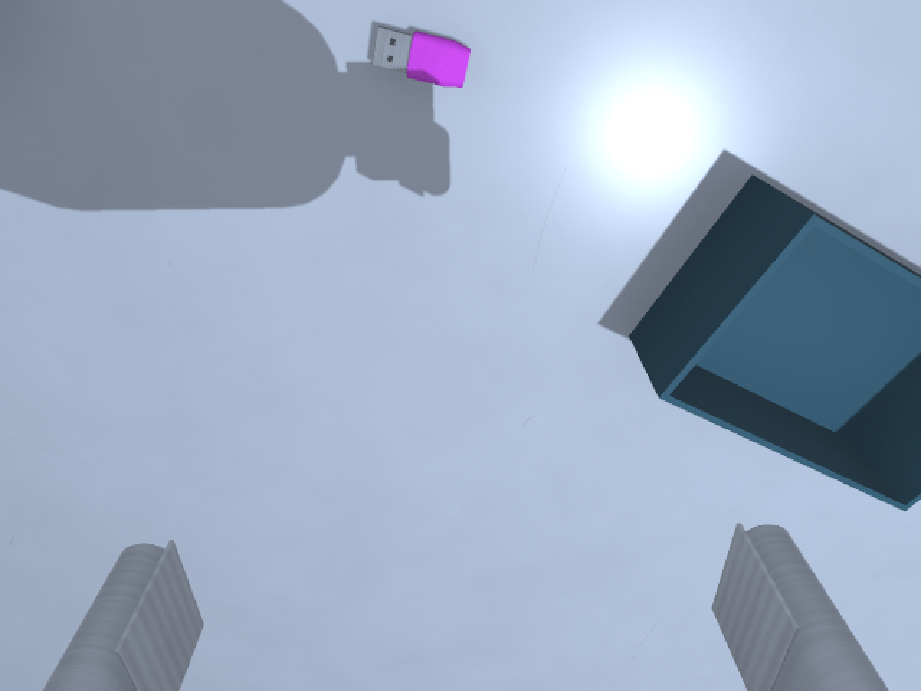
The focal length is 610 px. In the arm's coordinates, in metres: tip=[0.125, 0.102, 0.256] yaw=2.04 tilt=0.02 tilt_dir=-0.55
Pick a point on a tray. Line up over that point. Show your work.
Tray: at (796, 343)
Going straight down, the gripper lands at: (457, 242)
Error right in the image ≈ 0.150 m
Error up in the image ≈ -0.048 m
Image right, in the arm's axes = (cos(yaw), sin(yaw)) = (cos(2.04), sin(2.04)) = (-0.452, 0.892)
Image up, in the arm's axes = (-sin(yaw), cos(yaw)) = (-0.892, -0.452)
Move = error right * image right + error up * image up = 0.150 * (-0.452, 0.892) + (-0.048) * (-0.892, -0.452) = (-0.025, 0.155) m
Goal = tip + move = (0.125, 0.102) + (-0.025, 0.155) = (0.100, 0.257) m
Length of the move = sqrt((-0.025)^2 + 0.155^2) = 0.157 m
Lined up already (within 0.02 m)? 0.157 >= 0.02, so no
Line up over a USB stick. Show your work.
USB stick: at (422, 56)
Going straight down, the gripper lands at: (457, 242)
Error right in the image ≈ -0.011 m
Error up in the image ≈ 0.069 m
Image right, in the arm's axes = (cos(yaw), sin(yaw)) = (cos(2.04), sin(2.04)) = (-0.452, 0.892)
Image up, in the arm's axes = (-sin(yaw), cos(yaw)) = (-0.892, -0.452)
Move = error right * image right + error up * image up = -0.011 * (-0.452, 0.892) + 0.069 * (-0.892, -0.452) = (-0.057, -0.041) m
Goal = tip + move = (0.125, 0.102) + (-0.057, -0.041) = (0.068, 0.061) m
Length of the move = sqrt((-0.057)^2 + (-0.041)^2) = 0.070 m
Lined up already (within 0.02 m)? 0.070 >= 0.02, so no
